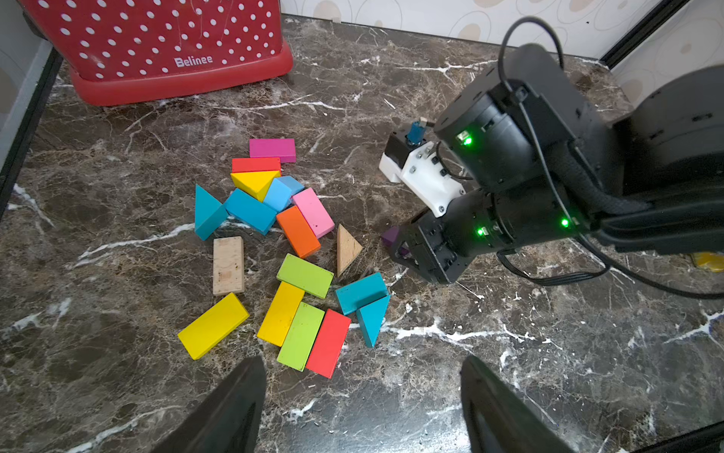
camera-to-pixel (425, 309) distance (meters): 0.329
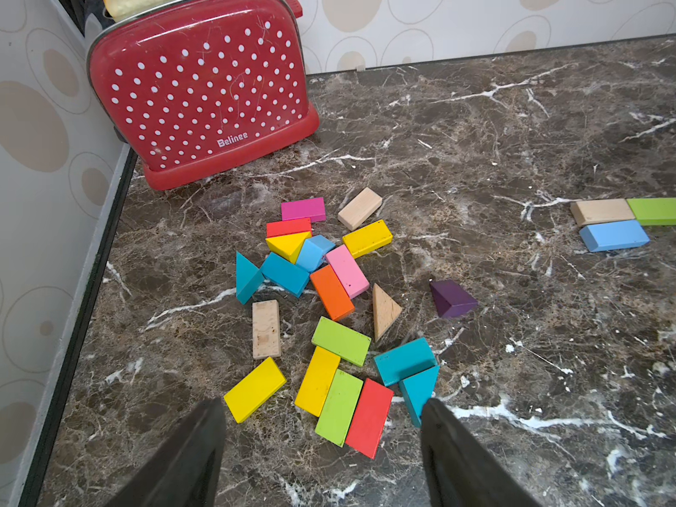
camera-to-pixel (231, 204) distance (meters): 0.413
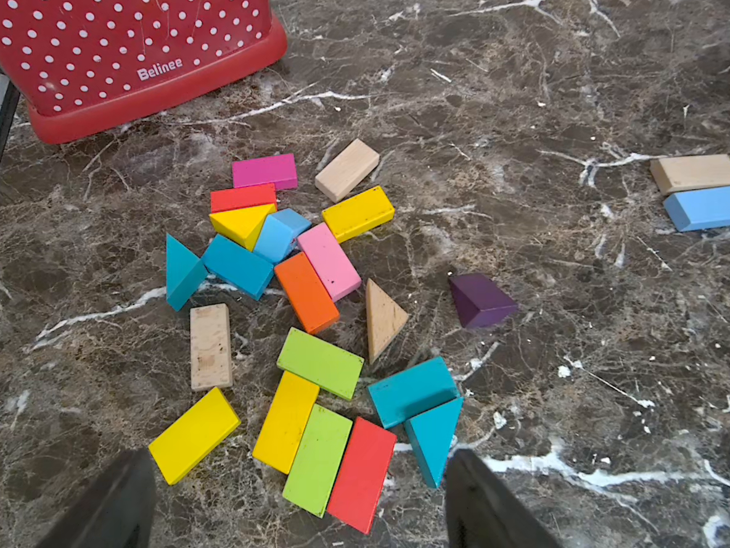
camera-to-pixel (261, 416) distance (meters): 0.312
